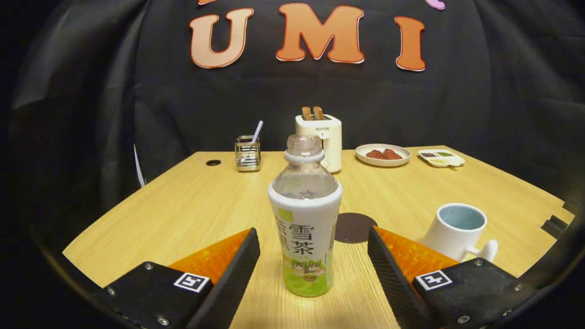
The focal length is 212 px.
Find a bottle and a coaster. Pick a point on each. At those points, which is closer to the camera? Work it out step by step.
Bottle: pixel (305, 220), depth ≈ 14.3 cm
Coaster: pixel (352, 227), depth ≈ 33.5 cm
Compare the depths: 14.3 < 33.5
Closer: bottle
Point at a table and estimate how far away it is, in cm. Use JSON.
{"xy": [180, 213], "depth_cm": 34.9}
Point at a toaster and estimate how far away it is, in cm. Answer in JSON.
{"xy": [326, 138], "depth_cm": 55.5}
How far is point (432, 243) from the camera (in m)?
0.23
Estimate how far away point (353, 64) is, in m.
0.78
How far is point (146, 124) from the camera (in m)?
0.75
